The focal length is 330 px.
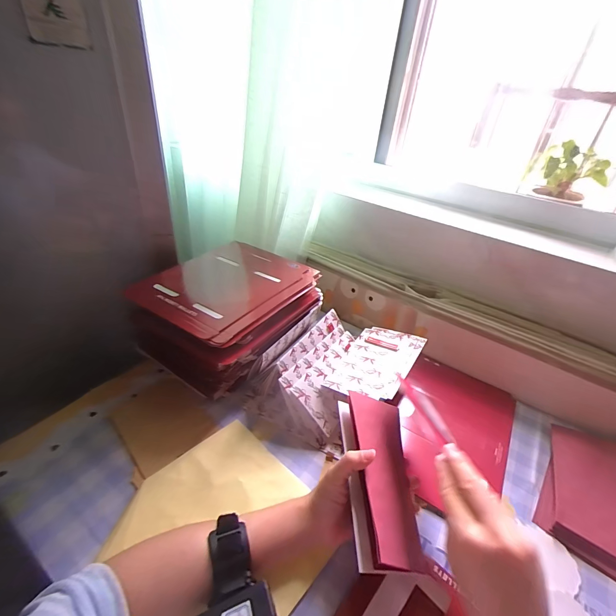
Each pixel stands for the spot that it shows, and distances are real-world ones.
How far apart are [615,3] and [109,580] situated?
4.139 feet

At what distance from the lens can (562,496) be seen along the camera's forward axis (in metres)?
0.42

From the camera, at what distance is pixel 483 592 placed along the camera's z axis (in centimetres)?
23.5

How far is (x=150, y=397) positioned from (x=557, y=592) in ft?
1.82

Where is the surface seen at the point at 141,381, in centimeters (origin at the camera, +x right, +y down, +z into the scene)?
(-26.5, 11.8, 52.5)

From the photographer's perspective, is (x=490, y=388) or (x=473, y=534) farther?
(x=490, y=388)

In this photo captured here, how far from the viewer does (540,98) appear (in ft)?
2.67

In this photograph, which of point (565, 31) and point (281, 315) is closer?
point (281, 315)

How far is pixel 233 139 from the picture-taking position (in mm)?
839

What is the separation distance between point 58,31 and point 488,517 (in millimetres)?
695

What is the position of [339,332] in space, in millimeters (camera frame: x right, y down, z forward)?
(56, 43, 579)

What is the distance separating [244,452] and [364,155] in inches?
26.31

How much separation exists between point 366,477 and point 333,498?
4.2 cm

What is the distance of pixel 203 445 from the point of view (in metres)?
0.45

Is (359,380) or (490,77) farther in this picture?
(490,77)

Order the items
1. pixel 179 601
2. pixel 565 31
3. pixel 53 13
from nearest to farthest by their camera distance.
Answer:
pixel 179 601 < pixel 53 13 < pixel 565 31

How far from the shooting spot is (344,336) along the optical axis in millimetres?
576

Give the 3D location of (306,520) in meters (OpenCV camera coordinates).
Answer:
(-0.002, 0.220, 0.341)

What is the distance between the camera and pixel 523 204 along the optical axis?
74.2 centimetres

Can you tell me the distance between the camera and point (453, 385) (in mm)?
601

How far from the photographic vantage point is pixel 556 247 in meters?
0.61

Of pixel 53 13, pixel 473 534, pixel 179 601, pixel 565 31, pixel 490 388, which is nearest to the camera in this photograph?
pixel 473 534

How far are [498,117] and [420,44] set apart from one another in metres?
0.32
